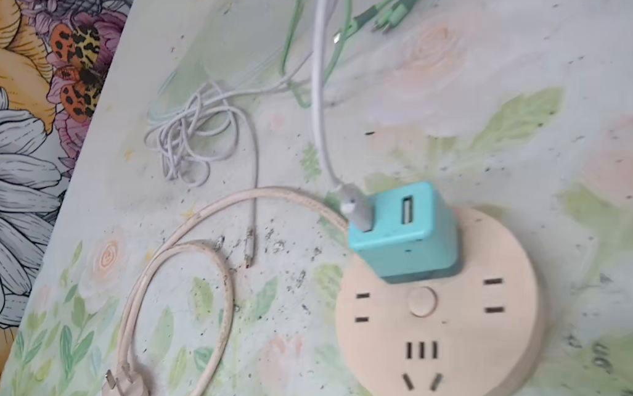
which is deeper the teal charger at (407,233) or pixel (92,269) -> pixel (92,269)
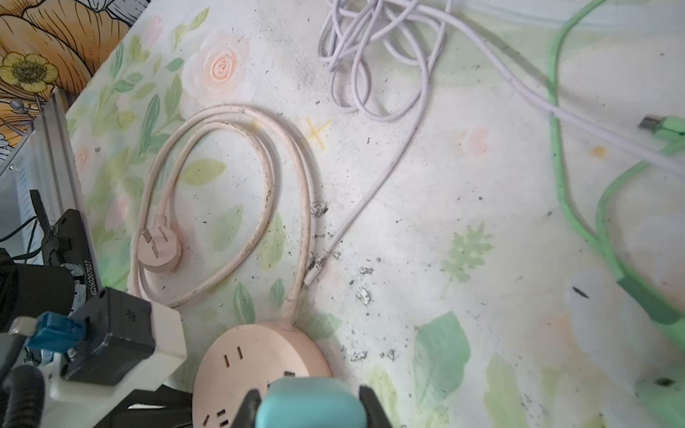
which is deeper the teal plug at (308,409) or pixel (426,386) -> pixel (426,386)
